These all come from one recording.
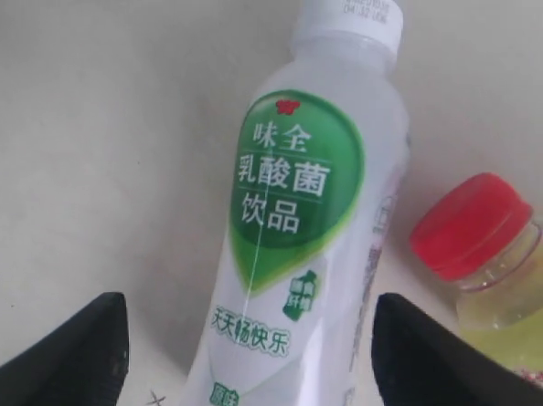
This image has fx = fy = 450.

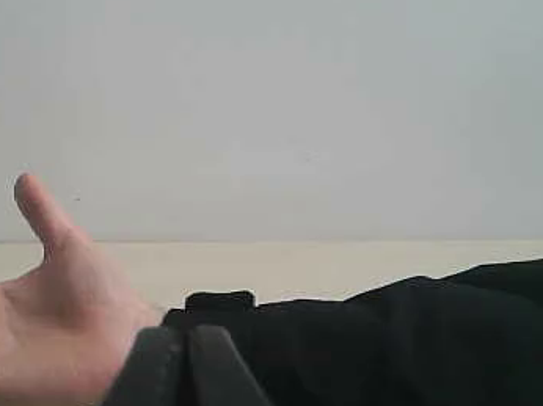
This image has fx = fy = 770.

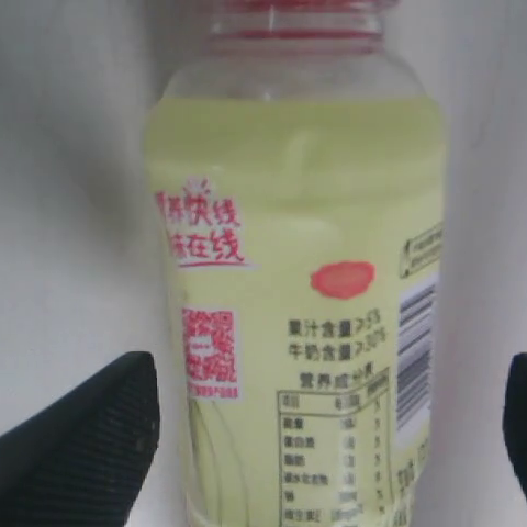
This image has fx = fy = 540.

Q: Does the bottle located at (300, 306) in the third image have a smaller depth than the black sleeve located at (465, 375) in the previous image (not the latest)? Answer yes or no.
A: Yes.
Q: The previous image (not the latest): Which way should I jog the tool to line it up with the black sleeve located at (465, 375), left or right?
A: Right.
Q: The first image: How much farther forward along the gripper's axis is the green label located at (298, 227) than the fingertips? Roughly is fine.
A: 3 centimetres.
